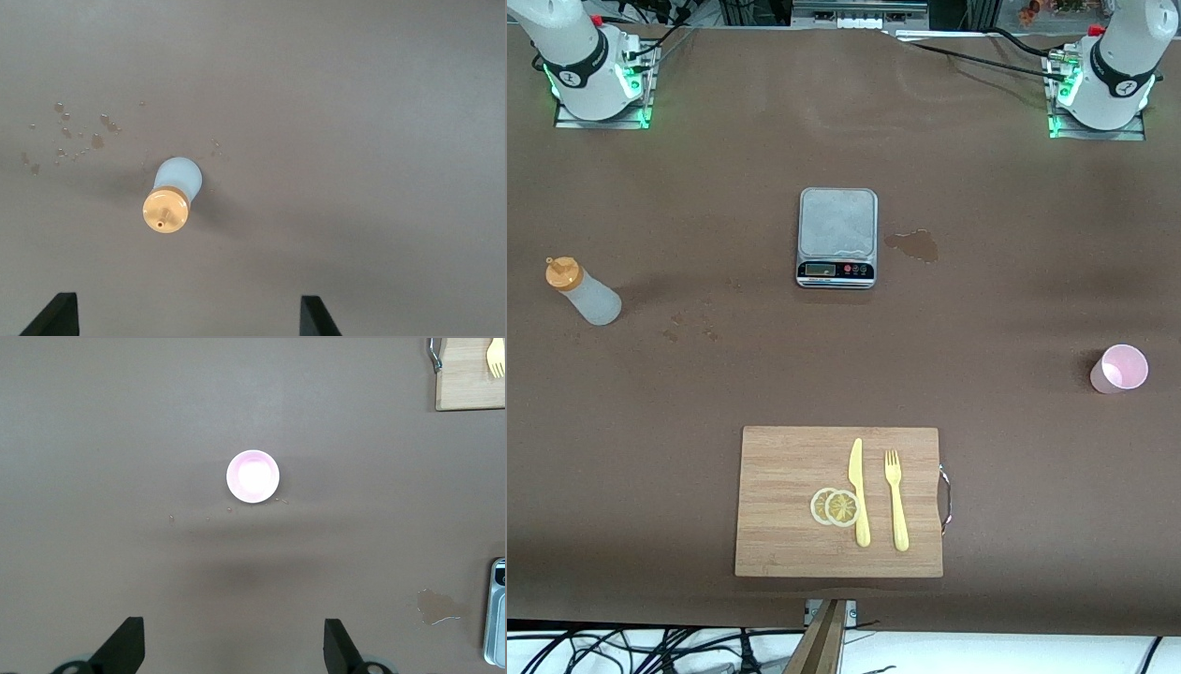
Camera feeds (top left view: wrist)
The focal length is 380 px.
How far into the scene is the sauce bottle at 173,192, counting from the camera?
A: 0.26 meters
B: 0.44 meters

B: 0.44 meters

How far must I translate sideways so my jaws align with the sauce bottle at 173,192?
A: left by 0.04 meters
B: right by 0.04 meters

A: left by 0.04 meters

